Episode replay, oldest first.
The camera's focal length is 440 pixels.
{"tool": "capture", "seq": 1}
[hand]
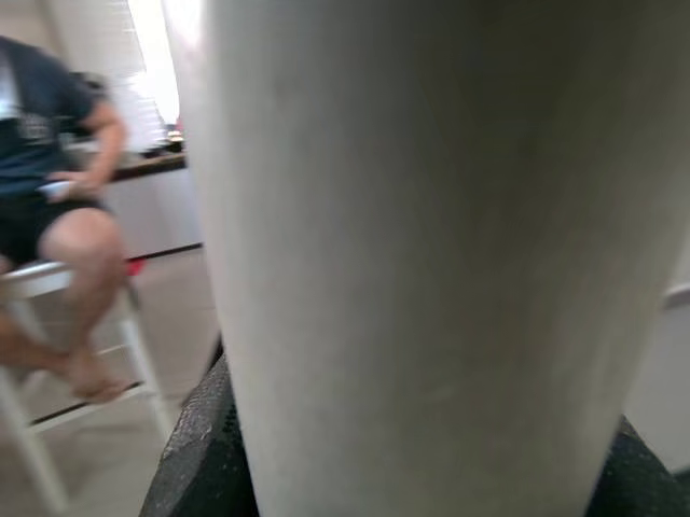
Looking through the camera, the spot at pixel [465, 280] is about 4.9 centimeters away.
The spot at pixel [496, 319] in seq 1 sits 5.0 centimeters from the camera.
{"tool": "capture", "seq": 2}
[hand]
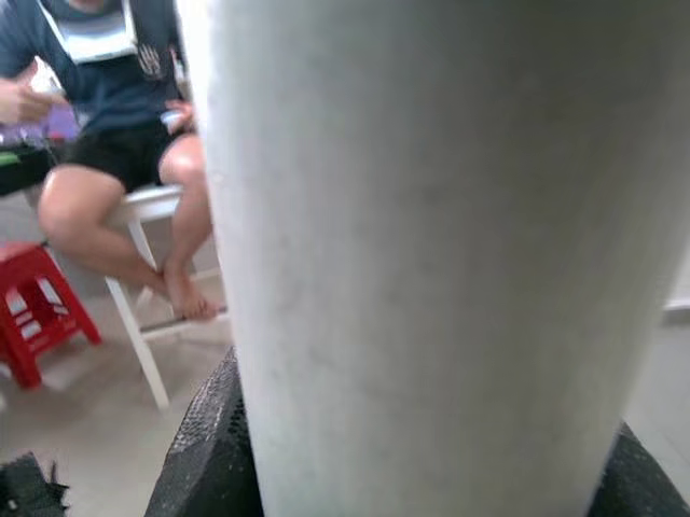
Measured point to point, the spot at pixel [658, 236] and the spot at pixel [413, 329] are 3.0 centimeters apart.
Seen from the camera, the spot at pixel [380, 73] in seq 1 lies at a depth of 4.3 centimeters.
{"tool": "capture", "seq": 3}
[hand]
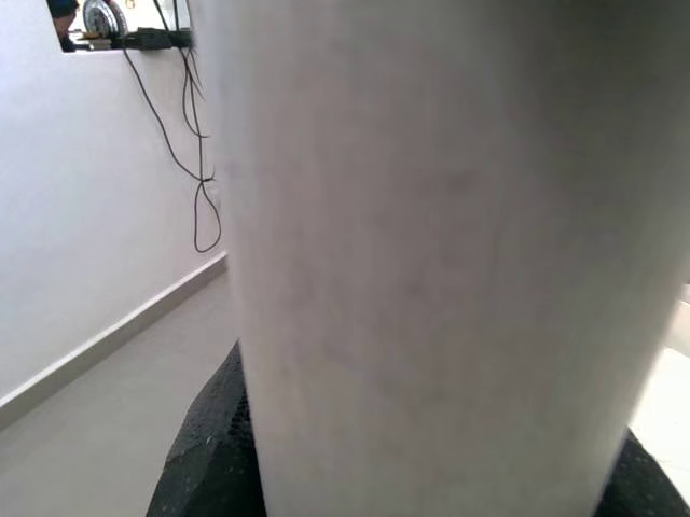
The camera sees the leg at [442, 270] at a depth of 4.7 centimeters.
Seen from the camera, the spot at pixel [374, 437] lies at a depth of 6.0 centimeters.
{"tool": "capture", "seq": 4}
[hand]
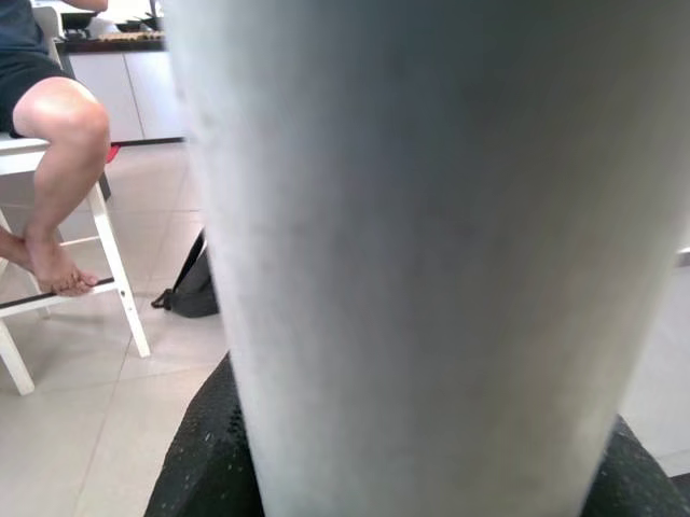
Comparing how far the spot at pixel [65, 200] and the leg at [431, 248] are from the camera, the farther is the spot at pixel [65, 200].
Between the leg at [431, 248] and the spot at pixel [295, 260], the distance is 1.6 centimeters.
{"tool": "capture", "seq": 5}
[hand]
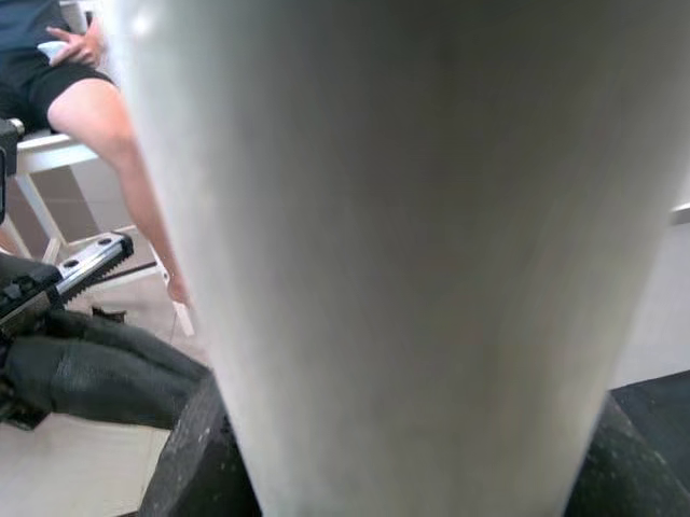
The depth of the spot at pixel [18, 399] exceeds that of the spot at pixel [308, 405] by 11.3 centimeters.
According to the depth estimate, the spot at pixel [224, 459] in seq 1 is 6.1 centimeters from the camera.
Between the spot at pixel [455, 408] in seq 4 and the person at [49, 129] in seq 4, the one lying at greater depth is the person at [49, 129] in seq 4.
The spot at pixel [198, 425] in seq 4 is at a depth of 6.6 centimeters.
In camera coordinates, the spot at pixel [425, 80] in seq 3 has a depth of 4.1 centimeters.
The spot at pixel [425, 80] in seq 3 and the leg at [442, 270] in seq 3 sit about 2.0 centimeters from each other.
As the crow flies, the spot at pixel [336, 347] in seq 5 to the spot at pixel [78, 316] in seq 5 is 17.2 centimeters.
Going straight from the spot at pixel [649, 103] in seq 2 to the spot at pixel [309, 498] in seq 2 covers 6.2 centimeters.
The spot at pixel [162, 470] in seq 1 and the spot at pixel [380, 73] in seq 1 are 5.9 centimeters apart.
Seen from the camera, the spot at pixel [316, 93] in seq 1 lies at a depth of 4.6 centimeters.
